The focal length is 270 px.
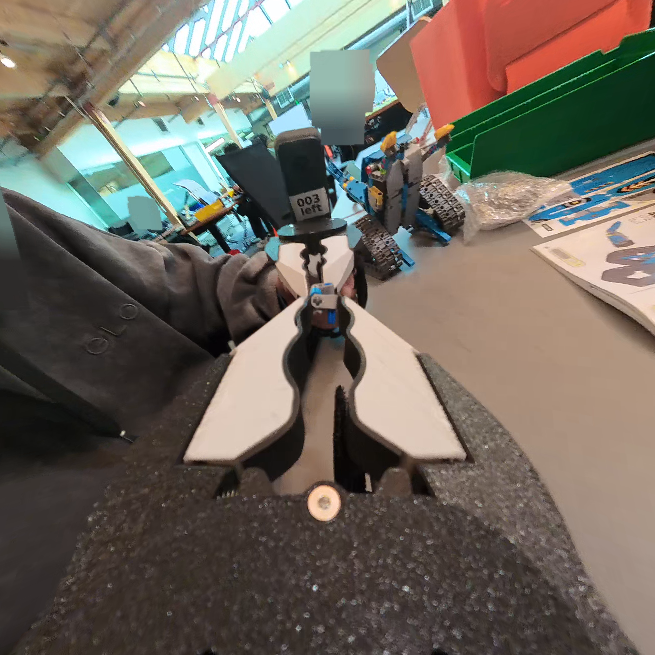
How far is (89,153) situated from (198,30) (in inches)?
112.11

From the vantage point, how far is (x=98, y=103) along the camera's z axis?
4.254 m

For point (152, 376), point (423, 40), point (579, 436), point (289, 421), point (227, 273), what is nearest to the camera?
point (289, 421)

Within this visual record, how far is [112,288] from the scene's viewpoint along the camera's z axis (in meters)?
0.345

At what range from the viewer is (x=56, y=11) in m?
3.275

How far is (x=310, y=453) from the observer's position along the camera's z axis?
0.241 meters

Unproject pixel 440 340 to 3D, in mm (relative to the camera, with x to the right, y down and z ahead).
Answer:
(113, 13, 275)

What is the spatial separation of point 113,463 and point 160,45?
5.768m

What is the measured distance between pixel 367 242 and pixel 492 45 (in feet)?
1.464

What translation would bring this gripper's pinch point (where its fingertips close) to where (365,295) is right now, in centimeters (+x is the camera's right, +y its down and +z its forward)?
(4.5, -2.2, 16.7)

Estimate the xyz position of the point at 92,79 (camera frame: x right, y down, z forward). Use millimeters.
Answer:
(-3381, -3563, 3956)

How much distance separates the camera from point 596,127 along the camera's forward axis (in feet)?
1.234

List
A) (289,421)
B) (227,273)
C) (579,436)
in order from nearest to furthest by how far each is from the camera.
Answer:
(289,421)
(579,436)
(227,273)

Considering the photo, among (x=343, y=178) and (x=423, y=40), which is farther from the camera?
(x=423, y=40)

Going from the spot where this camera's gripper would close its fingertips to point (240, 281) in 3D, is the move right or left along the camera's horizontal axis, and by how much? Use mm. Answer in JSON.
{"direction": "left", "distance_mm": 123}

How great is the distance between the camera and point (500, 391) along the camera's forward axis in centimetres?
21.0

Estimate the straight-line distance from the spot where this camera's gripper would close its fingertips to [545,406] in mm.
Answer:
169

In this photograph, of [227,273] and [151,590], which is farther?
[227,273]

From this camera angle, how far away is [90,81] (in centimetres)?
398.4

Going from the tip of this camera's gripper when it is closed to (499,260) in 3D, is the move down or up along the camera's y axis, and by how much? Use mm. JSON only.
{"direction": "up", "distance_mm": 65}

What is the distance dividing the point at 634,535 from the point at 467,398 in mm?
141

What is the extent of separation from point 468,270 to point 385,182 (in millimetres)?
151

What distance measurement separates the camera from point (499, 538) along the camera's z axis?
47 mm

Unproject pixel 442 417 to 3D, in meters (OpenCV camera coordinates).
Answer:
(0.030, 0.024, 0.072)

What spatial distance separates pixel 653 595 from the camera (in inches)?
4.55

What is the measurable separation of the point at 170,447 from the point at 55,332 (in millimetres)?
335
